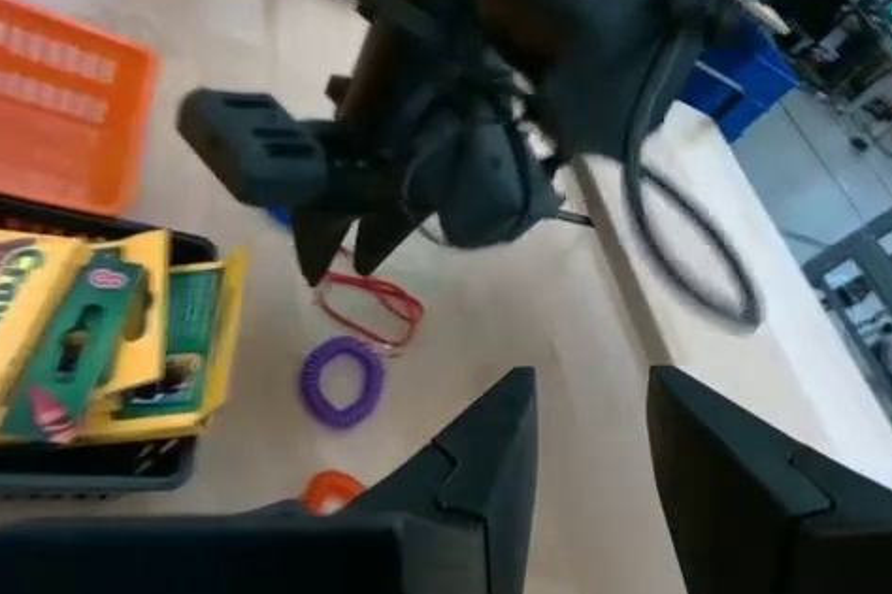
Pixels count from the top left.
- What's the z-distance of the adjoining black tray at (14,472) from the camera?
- approximately 19.9 cm
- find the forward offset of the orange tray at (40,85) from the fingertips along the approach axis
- approximately 22.0 cm
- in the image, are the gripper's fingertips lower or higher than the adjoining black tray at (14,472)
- higher
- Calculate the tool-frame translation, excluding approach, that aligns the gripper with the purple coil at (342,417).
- 10.9 cm left; 12.0 cm down
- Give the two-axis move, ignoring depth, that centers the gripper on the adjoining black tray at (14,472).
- 18.2 cm left; 7.3 cm down
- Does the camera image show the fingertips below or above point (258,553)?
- above
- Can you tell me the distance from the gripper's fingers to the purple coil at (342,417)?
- approximately 23.9 cm
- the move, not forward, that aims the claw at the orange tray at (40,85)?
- 25.6 cm left; 4.3 cm up
